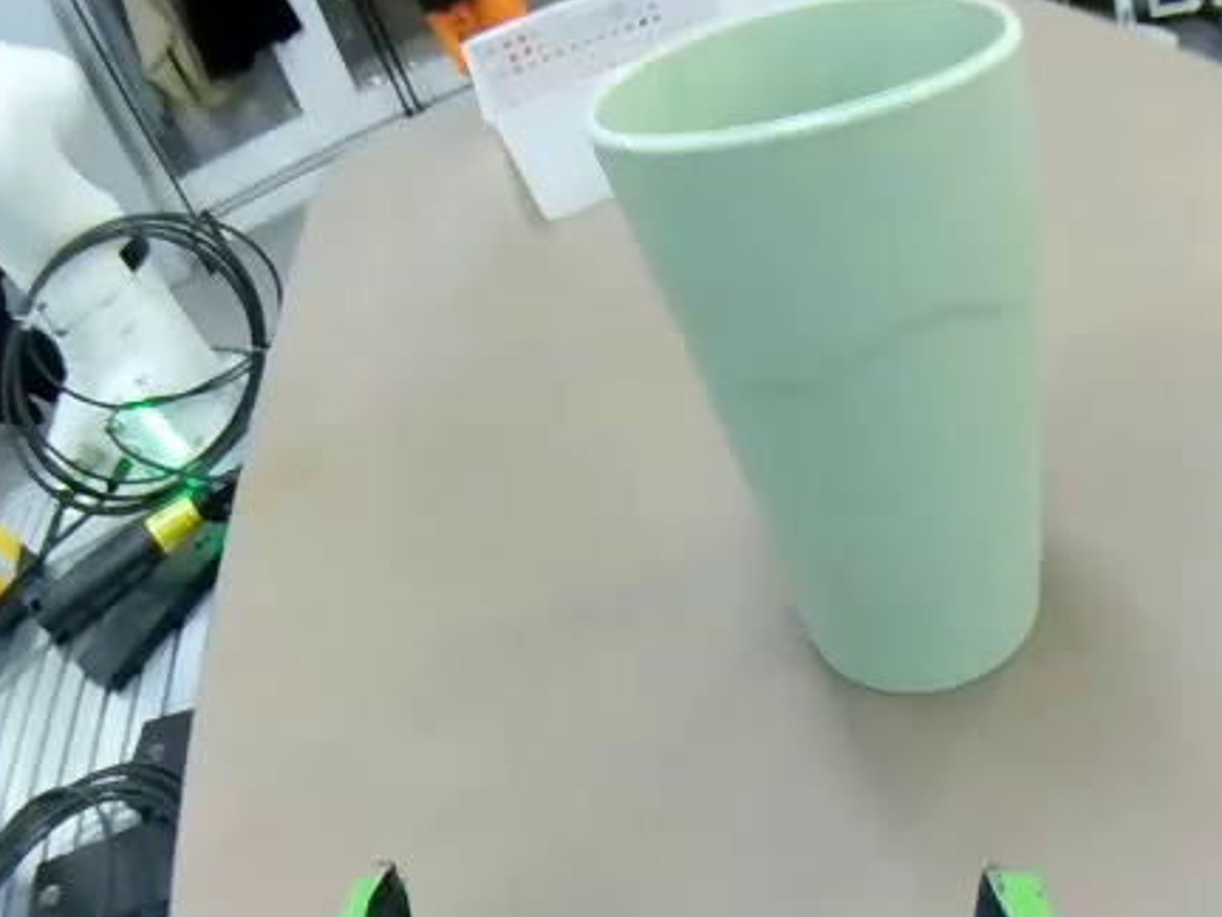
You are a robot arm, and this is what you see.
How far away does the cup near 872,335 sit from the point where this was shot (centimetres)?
~17.8 cm
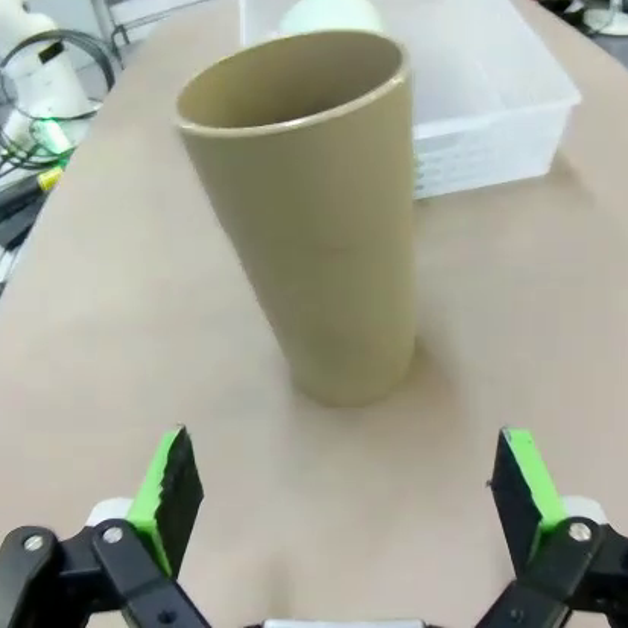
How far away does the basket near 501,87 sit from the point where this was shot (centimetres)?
~42.6 cm
